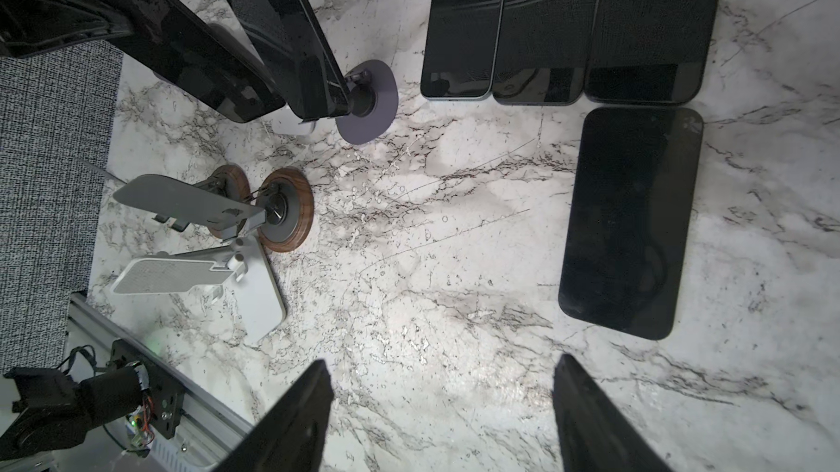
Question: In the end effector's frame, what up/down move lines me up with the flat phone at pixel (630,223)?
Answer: In the end effector's frame, the vertical correction needed to align with the flat phone at pixel (630,223) is 0.9 in down.

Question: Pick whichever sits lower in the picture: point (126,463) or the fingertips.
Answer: In the picture, point (126,463) appears lower than the fingertips.

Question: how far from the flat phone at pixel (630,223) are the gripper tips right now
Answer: About 7.5 in from the flat phone at pixel (630,223).

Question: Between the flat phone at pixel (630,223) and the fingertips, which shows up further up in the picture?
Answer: The flat phone at pixel (630,223) is further up in the picture.

